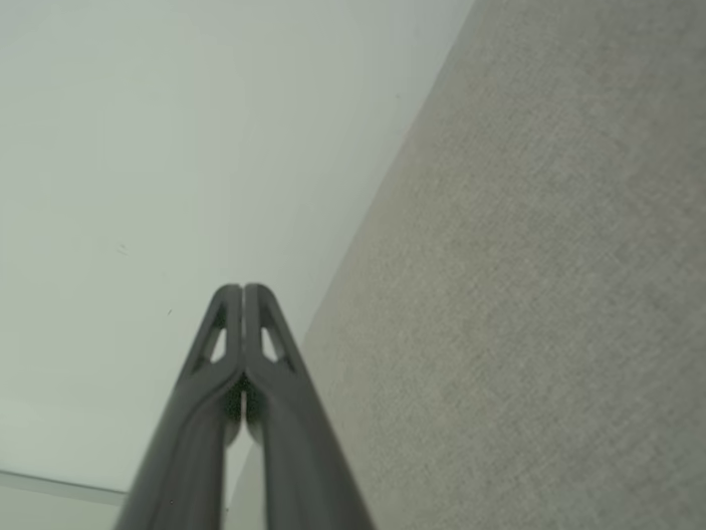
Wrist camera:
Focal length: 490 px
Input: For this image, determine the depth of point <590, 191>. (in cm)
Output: Somewhere near 21.7 cm.
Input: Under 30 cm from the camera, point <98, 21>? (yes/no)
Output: No
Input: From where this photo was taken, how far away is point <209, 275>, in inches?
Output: The camera is 27.7 in from point <209, 275>.
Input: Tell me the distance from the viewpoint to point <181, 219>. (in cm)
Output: Estimated at 65.0 cm.
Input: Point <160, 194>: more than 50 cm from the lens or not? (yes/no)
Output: Yes
